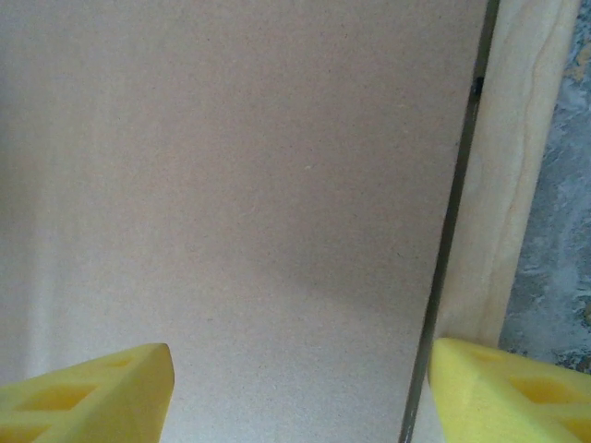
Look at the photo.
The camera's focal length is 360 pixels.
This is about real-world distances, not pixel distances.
The distance from the point at (x=221, y=329) to the point at (x=102, y=299) is 80 mm.
Out of the point at (x=221, y=329) and the point at (x=362, y=39), closest to the camera is the point at (x=362, y=39).
Behind the point at (x=299, y=278), at a greater camera distance, sits the point at (x=208, y=347), by 25 mm.
The range from the camera to the point at (x=122, y=184) is 172 mm.
The camera is separated from the point at (x=118, y=165) by 172 mm.
